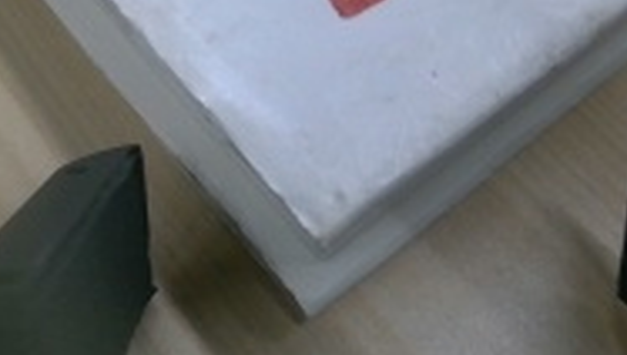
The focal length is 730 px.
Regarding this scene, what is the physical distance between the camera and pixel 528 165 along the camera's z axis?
0.121 meters

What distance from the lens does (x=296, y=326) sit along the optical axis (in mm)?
109

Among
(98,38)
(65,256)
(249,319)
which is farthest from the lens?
(98,38)

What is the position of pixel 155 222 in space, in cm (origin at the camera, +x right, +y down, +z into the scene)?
(-2.5, 0.7, 11.6)

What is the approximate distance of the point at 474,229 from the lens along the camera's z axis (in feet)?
0.379

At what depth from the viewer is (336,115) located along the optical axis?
0.259ft

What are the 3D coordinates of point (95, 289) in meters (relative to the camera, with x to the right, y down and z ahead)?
(-0.023, 0.012, 0.077)

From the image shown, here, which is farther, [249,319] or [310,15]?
[249,319]

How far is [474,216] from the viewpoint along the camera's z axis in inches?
4.59

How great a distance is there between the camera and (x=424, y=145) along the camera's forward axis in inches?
3.08

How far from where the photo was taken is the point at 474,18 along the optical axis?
8.4cm

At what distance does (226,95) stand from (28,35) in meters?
0.069

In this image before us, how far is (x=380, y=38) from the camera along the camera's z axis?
0.083 metres

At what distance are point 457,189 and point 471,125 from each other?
3.6cm

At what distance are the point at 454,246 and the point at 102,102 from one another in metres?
0.064

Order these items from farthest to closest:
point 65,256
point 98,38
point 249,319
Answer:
point 98,38 > point 249,319 > point 65,256

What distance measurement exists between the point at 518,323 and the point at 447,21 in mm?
50

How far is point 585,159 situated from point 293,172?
6.6cm

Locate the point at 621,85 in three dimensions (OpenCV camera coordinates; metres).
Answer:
(0.055, -0.016, 0.128)

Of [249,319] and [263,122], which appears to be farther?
[249,319]

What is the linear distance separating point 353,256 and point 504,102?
3.7 cm

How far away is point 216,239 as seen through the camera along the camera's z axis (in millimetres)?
115
